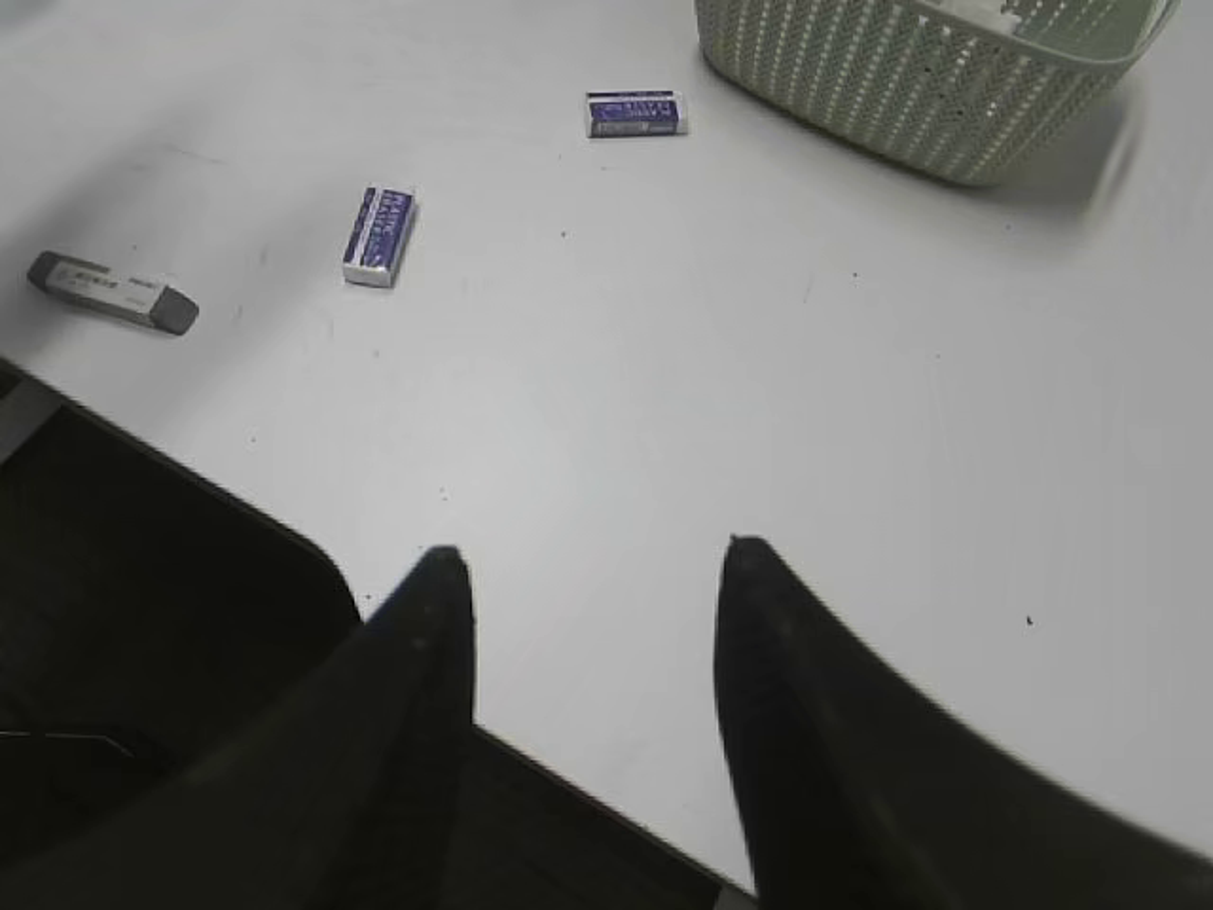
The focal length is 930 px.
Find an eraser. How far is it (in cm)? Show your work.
Pixel: (116, 292)
Opposite edges: (28, 268), (195, 318)
Size in pixels = sqrt((195 - 28)^2 + (318 - 268)^2) = 174 px
True size: about 6.5 cm
Depth = focal length * true size / size in pixels = 930 * 6.5 / 174 = 34.7 cm
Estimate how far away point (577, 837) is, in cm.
91.9
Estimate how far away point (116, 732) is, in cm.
79.8
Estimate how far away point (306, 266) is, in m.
0.39
